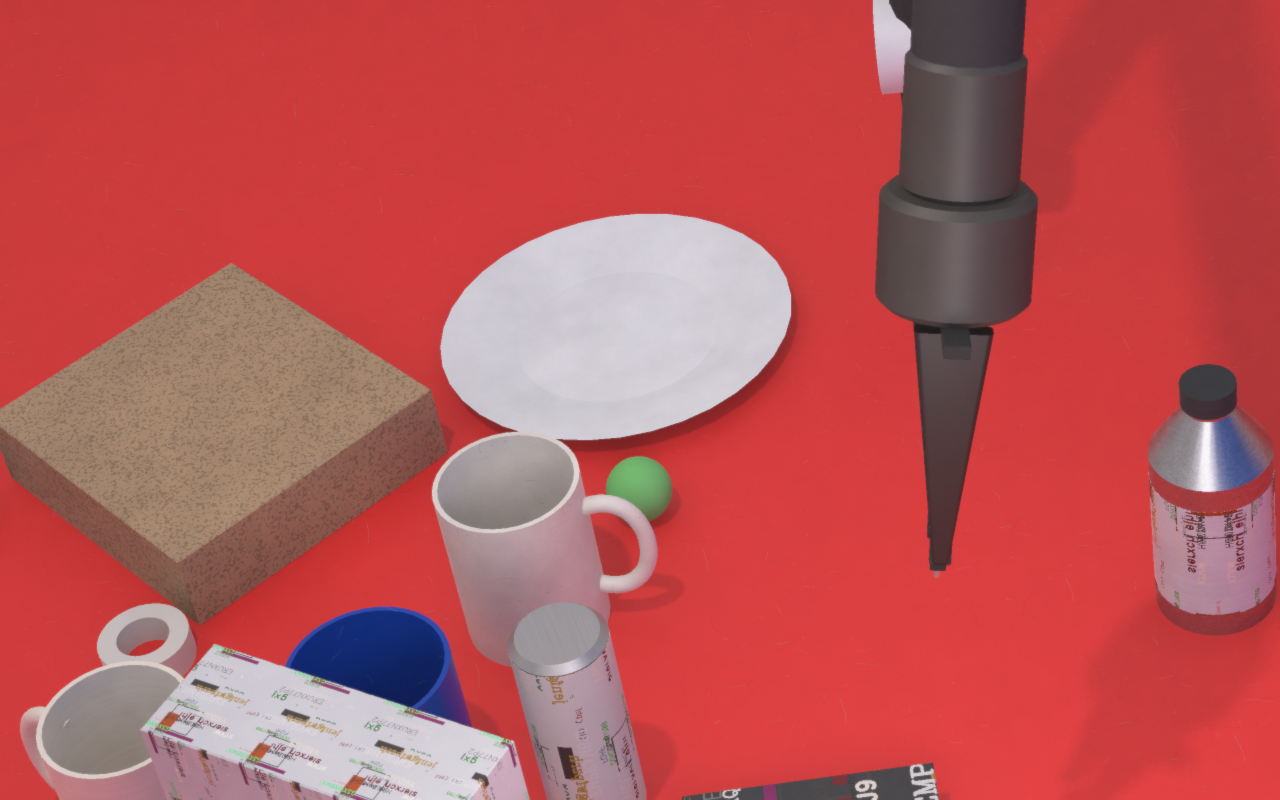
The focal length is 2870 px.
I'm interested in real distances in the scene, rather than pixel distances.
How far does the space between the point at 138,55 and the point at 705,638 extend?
826mm

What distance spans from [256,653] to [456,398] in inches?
9.42

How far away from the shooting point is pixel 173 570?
169.8 centimetres

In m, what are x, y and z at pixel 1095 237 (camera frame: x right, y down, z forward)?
(0.296, -0.106, 1.867)

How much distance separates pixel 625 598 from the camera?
5.508 ft

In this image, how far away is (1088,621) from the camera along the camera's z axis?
1606mm

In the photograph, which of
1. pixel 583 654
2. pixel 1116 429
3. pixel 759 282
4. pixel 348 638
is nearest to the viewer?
pixel 583 654

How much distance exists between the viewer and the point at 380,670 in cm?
158.5

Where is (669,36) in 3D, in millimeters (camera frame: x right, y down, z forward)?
(22, -269, 2128)

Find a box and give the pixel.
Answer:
(219, 439)

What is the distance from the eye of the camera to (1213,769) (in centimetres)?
151.1

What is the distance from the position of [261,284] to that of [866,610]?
1.601ft

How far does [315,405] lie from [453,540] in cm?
21.3

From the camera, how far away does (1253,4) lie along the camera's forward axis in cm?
204.1

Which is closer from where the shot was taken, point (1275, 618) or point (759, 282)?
point (1275, 618)

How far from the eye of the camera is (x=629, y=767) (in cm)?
151.9

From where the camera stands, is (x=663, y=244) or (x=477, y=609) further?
(x=663, y=244)

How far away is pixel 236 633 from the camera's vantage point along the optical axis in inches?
67.26

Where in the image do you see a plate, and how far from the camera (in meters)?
(616, 326), 1.868 meters
